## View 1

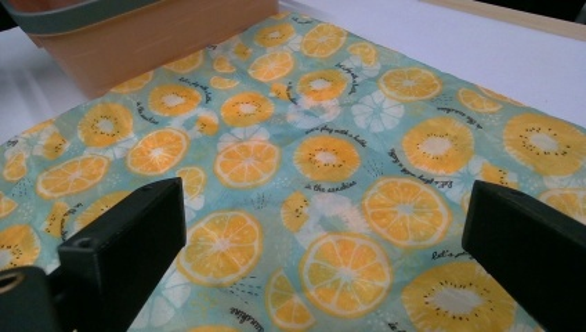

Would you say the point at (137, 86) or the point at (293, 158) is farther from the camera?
The point at (137, 86)
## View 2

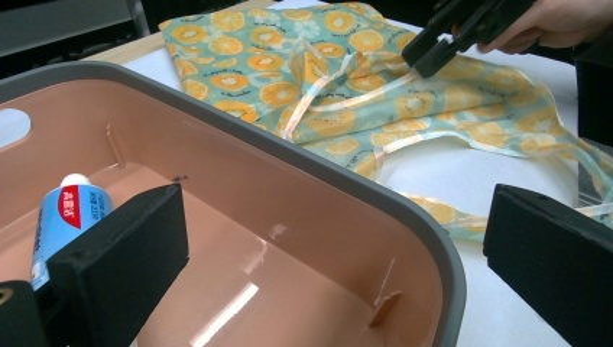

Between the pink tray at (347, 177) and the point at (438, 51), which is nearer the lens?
The pink tray at (347, 177)
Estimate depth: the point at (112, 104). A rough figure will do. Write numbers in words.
Twenty-three centimetres
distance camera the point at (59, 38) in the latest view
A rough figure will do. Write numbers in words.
One hundred fifty-four centimetres
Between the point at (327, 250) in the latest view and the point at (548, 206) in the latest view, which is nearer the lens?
The point at (548, 206) in the latest view
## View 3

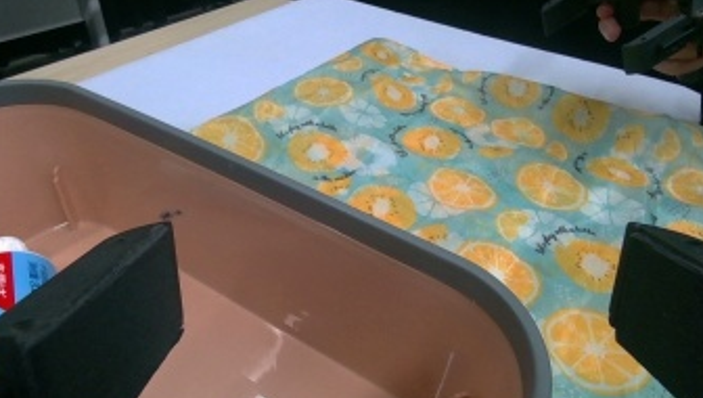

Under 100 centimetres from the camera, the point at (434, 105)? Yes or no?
Yes
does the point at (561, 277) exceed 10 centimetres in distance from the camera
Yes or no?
Yes
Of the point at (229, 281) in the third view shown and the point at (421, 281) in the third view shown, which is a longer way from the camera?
The point at (229, 281) in the third view shown
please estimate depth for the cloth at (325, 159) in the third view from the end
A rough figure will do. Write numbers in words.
Twenty-two centimetres
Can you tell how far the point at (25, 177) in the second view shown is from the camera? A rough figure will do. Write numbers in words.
Twenty-one centimetres
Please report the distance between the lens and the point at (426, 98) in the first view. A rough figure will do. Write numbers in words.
Twenty-five centimetres
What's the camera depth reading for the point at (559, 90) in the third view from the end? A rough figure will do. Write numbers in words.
Twenty-four centimetres
